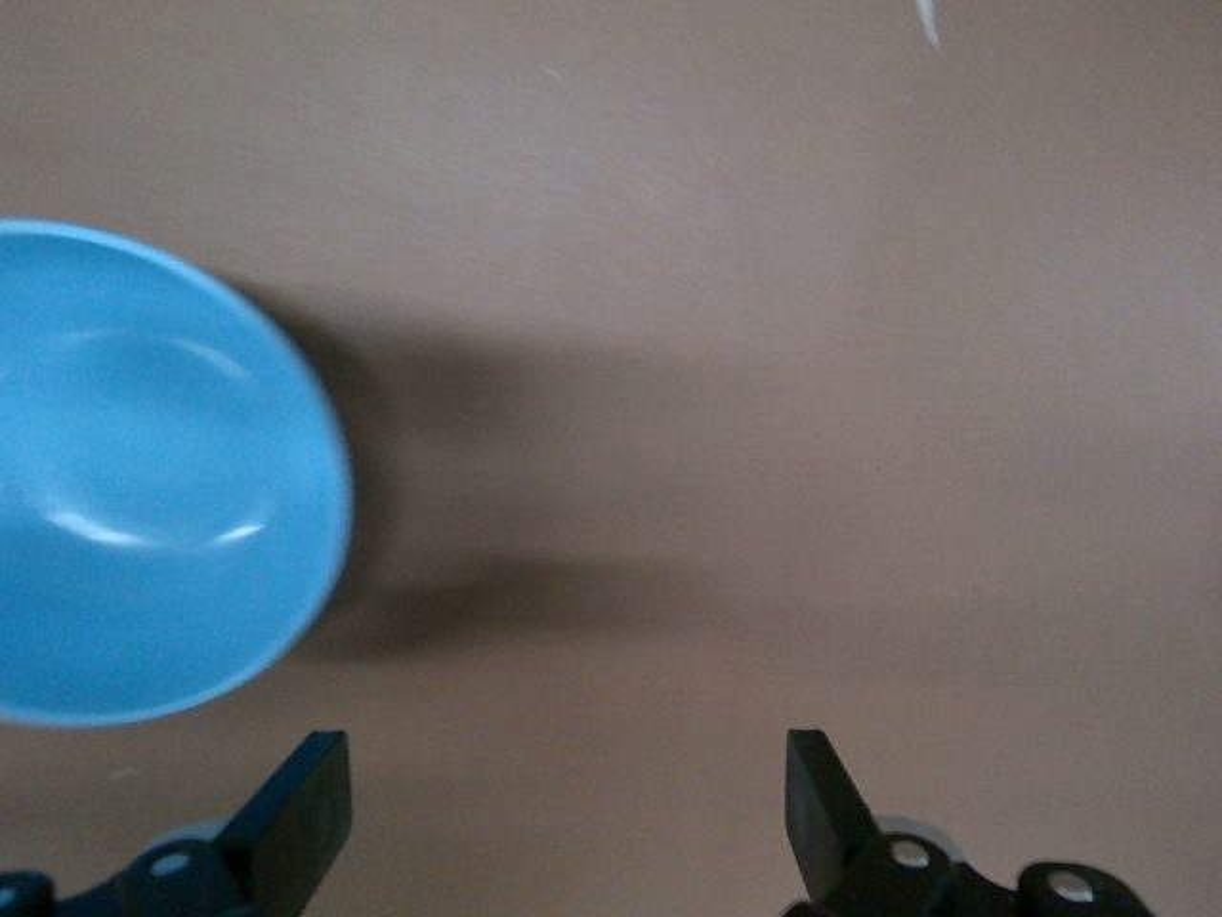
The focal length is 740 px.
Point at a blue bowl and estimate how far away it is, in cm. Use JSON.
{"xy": [136, 478], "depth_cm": 22.3}
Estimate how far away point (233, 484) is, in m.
0.226
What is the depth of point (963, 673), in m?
0.320
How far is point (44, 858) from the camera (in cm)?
26.1
